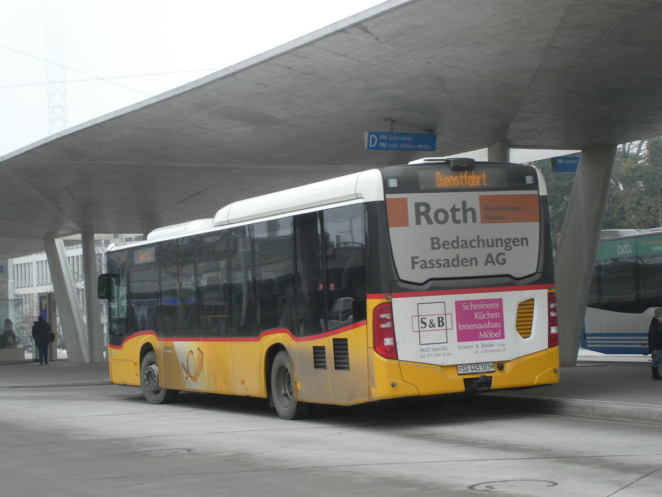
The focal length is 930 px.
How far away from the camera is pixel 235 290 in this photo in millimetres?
14227

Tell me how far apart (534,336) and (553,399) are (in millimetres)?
1251

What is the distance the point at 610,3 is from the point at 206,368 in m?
8.24

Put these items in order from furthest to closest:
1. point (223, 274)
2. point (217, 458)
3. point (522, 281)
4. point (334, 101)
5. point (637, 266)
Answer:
point (637, 266) > point (334, 101) > point (223, 274) > point (522, 281) > point (217, 458)

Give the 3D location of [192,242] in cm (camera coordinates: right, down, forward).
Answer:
(-233, -10, 1561)

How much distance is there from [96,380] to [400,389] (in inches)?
613

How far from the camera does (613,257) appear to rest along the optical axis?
25.6m

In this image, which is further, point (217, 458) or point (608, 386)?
point (608, 386)

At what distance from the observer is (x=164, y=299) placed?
16.6 metres

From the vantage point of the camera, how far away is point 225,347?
1452 cm

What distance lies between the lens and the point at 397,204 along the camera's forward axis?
1135 centimetres

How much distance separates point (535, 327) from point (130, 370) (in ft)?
29.7

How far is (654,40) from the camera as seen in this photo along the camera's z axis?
13750 mm

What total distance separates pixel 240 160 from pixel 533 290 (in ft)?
41.2

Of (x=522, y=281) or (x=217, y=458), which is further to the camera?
(x=522, y=281)

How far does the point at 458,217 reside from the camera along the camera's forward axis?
11.6 meters

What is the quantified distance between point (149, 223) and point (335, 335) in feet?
86.0

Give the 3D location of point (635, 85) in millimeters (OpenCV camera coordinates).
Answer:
(5351, -2862, 16297)

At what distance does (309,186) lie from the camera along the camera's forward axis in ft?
41.2

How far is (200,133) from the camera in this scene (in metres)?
19.9

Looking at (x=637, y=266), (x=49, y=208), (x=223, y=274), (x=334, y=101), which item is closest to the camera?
(x=223, y=274)

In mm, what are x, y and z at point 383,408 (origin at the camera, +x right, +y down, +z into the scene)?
(828, 2536, 14742)

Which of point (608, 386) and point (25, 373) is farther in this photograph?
point (25, 373)
